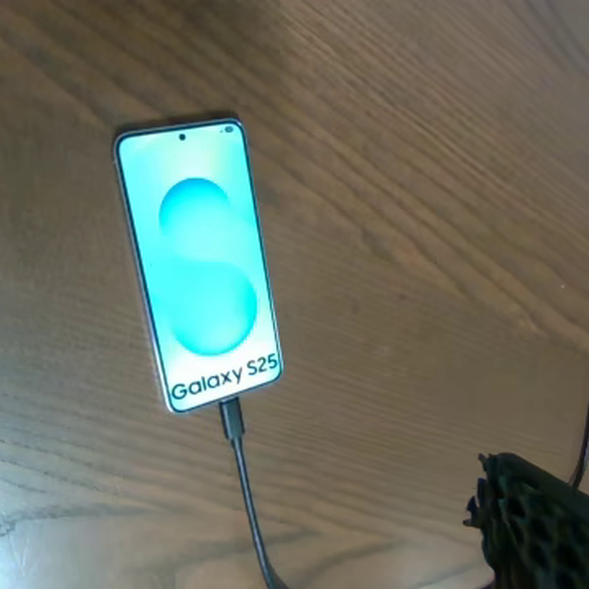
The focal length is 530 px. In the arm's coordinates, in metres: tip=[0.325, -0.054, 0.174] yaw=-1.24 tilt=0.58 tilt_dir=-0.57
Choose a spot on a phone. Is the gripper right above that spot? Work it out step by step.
Phone: at (185, 179)
Where the gripper would land: (56, 329)
Gap right in the image: about 0.062 m
Gap up in the image: about 0.074 m
Image right, in the arm's axes = (cos(yaw), sin(yaw)) = (cos(-1.24), sin(-1.24)) = (0.325, -0.946)
Image up, in the arm's axes = (-sin(yaw), cos(yaw)) = (0.946, 0.325)
Move = gap right * image right + gap up * image up = 0.062 * (0.325, -0.946) + 0.074 * (0.946, 0.325) = (0.090, -0.035) m
Target = tip + move = (0.325, -0.054) + (0.090, -0.035) = (0.415, -0.089) m
Length of the move = sqrt(0.090^2 + (-0.035)^2) = 0.097 m
Lined up (within 0.02 m)? 0.097 >= 0.02, so no
